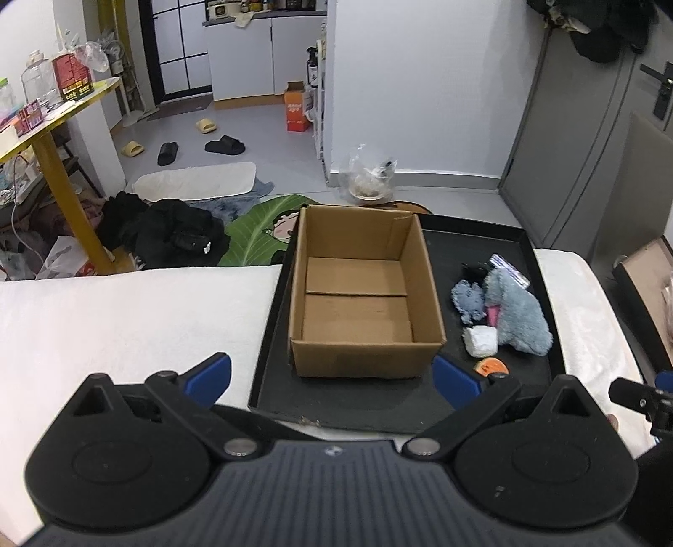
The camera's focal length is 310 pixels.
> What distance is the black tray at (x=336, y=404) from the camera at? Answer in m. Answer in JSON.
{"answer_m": 0.330}
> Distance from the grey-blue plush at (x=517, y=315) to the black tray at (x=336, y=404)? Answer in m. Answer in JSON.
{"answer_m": 0.251}
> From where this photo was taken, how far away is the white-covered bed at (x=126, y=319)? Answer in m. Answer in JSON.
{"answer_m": 0.383}
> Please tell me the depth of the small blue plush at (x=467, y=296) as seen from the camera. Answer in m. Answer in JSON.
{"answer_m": 0.403}
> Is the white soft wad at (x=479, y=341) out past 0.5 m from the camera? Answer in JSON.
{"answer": false}
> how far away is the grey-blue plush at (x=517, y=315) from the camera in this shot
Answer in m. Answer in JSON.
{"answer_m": 0.347}
